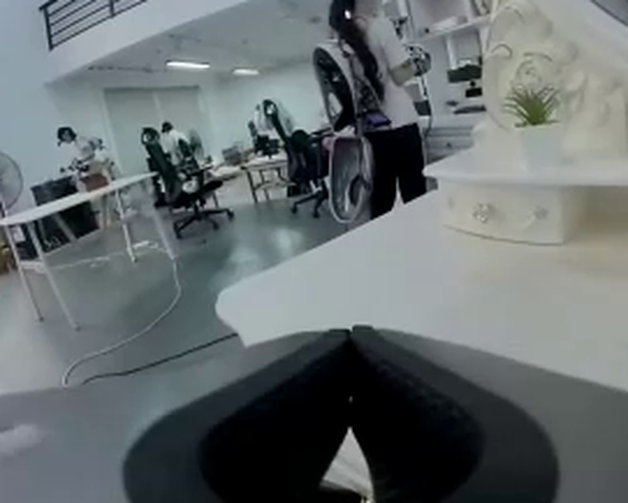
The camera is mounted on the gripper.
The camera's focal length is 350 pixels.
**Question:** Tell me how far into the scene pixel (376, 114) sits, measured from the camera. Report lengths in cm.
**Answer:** 148.3

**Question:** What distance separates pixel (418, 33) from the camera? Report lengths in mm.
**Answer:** 1788

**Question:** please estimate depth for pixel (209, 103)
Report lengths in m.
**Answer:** 5.113

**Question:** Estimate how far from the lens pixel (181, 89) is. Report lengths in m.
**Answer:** 5.090

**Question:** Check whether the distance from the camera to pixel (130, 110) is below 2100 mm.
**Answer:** No.

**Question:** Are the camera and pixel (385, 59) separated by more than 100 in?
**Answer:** No.

